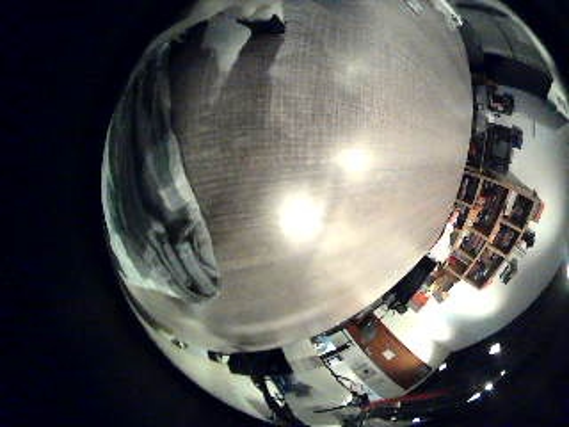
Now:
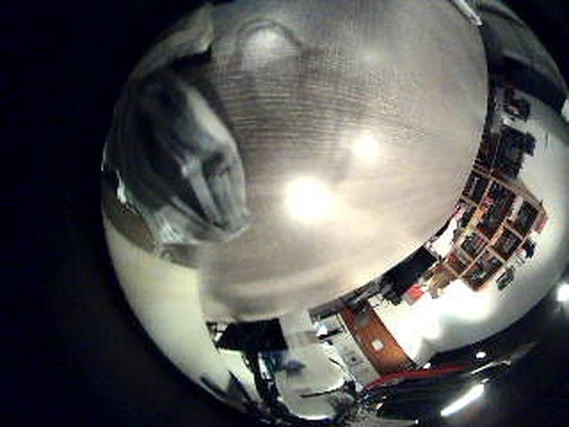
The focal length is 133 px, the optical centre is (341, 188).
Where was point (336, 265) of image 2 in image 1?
[329, 301]
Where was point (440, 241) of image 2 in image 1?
[438, 246]
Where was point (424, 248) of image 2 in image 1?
[423, 254]
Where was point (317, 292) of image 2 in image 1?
[314, 323]
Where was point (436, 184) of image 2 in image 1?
[425, 207]
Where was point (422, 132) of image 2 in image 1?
[405, 166]
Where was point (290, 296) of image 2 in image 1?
[288, 329]
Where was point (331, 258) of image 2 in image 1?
[322, 297]
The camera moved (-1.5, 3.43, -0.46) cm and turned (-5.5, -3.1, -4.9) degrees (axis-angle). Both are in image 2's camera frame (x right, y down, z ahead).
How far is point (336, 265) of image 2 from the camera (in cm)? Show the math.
Match in image 1: (329, 301)
Lens distortion: too large to triangulate
Estimated depth ~ 17.9 cm
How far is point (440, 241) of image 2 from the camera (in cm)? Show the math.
Match in image 1: (438, 246)
Lens distortion: too large to triangulate
Estimated depth ~ 102.9 cm
